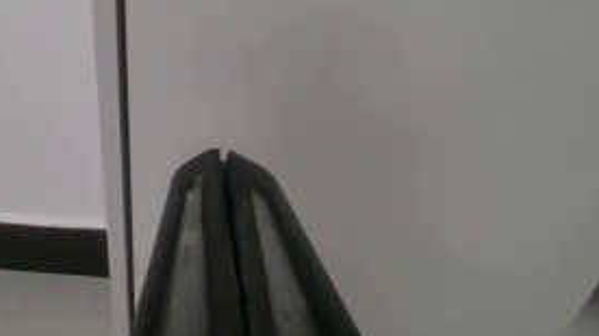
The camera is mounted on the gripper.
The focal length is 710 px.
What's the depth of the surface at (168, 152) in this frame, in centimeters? Around 28.1 centimeters
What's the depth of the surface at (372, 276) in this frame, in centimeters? Around 34.1 centimeters
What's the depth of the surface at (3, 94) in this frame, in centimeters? Around 54.7 centimeters
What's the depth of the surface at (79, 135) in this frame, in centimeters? Around 57.7 centimeters
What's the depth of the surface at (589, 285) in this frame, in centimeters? Around 35.5 centimeters
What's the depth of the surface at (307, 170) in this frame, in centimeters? Around 29.4 centimeters
